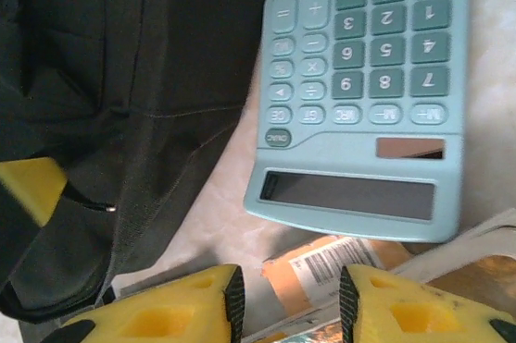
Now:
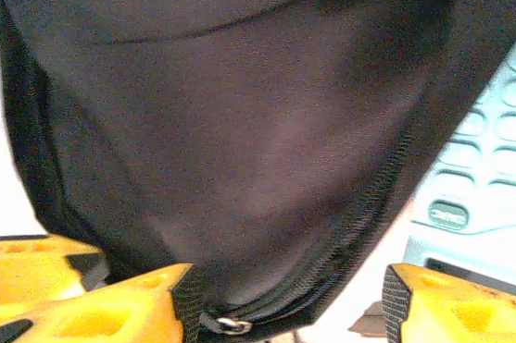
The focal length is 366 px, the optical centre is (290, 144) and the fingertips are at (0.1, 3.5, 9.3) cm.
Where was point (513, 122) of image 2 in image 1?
[308, 63]
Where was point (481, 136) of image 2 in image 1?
[292, 76]
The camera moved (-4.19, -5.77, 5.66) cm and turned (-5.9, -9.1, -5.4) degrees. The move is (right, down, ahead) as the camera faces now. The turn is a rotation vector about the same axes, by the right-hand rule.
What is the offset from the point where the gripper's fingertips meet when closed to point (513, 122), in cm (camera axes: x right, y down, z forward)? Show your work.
Same point in image 1: (308, 63)
Lens distortion: small
With the camera's turn undone = (308, 63) rotated by (5.9, 9.1, 5.4) degrees = (378, 25)
Parallax in x = 378 - 513 = -135 px
Pixels from centre = 378 - 290 = 88 px
Depth = (focal length × move right - pixels from centre × move ahead) / parallax = (366 × (-4.19) - 88 × 5.66) / (-135) = (-1533.54 - 498.08) / (-135) = -2031.62 / (-135) = 15.0 cm
Right of the camera ≈ 9.3 cm
Down from the camera ≈ -0.9 cm
From the fingertips = (right, down, depth) - fingertips = (9.3, -0.9, 15.0) - (0.1, 3.5, 9.3) = (9.2, -4.4, 5.7) cm
Would the fingertips close on that exact spot? no
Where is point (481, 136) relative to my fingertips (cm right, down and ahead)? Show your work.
Same point in image 1: (292, 76)
Lens distortion: small
With the camera's turn undone = (292, 76) rotated by (5.9, 9.1, 5.4) degrees = (360, 38)
Parallax in x = 360 - 481 = -121 px
Pixels from centre = 360 - 290 = 70 px
Depth = (focal length × move right - pixels from centre × move ahead) / parallax = (366 × (-4.19) - 70 × 5.66) / (-121) = (-1533.54 - 396.2) / (-121) = -1929.74 / (-121) = 15.9 cm
Right of the camera = (x - centre x) × depth / focal length = (481 - 290) × 15.9 / 366 = 8.3 cm
Down from the camera = (y - centre y) × depth / focal length = (136 - 144) × 15.9 / 366 = -0.3 cm
From the fingertips = (right, down, depth) - fingertips = (8.3, -0.3, 15.9) - (0.1, 3.5, 9.3) = (8.2, -3.8, 6.6) cm
Would the fingertips close on that exact spot? no
